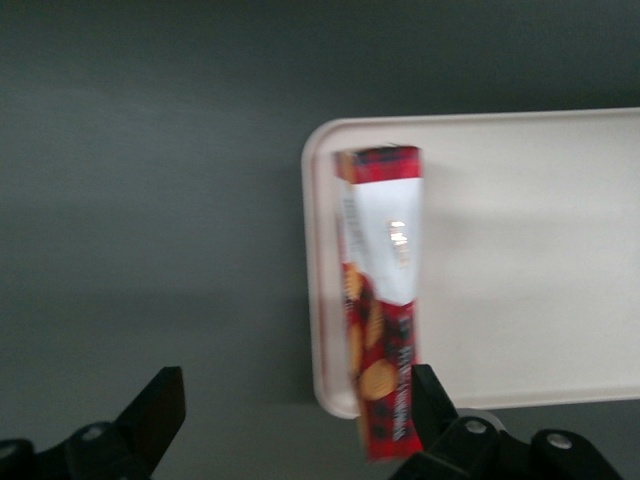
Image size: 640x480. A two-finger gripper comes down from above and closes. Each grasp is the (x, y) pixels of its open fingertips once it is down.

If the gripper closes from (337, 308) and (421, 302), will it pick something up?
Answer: Yes

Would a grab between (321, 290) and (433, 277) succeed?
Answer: Yes

